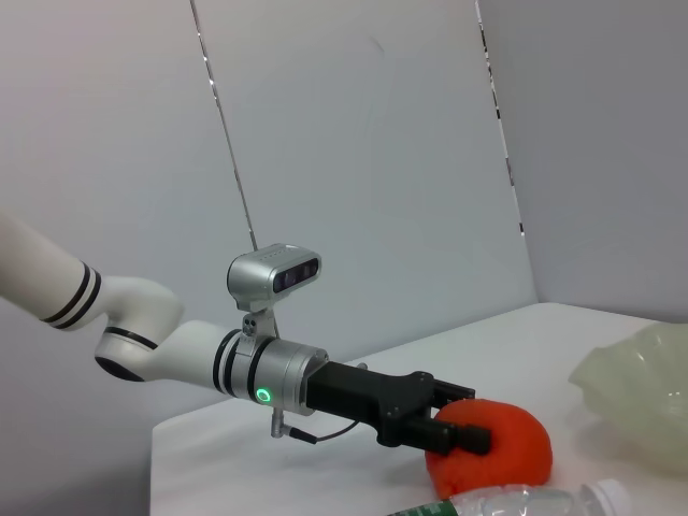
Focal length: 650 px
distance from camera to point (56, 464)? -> approximately 0.813m
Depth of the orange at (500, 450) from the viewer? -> approximately 0.444m
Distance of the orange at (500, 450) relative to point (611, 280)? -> approximately 0.498m
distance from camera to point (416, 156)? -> approximately 0.950m
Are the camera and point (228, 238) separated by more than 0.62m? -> yes
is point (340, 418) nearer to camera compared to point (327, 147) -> yes
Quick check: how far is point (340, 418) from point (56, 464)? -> approximately 0.381m
